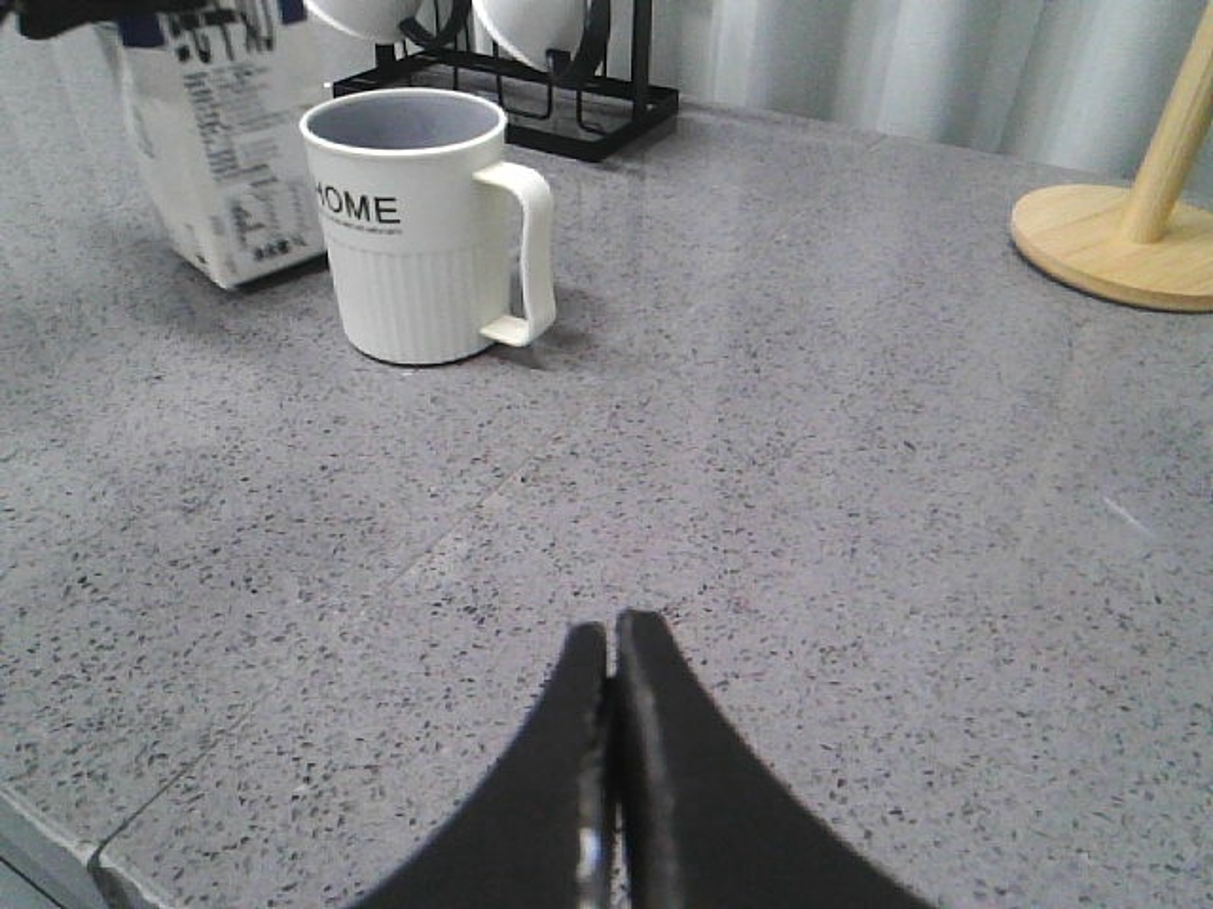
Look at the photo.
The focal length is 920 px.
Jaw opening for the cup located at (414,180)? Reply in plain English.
To grasp the cup located at (414,180), the gripper must open about 92mm.
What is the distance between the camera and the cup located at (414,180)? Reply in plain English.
The cup located at (414,180) is at a depth of 338mm.
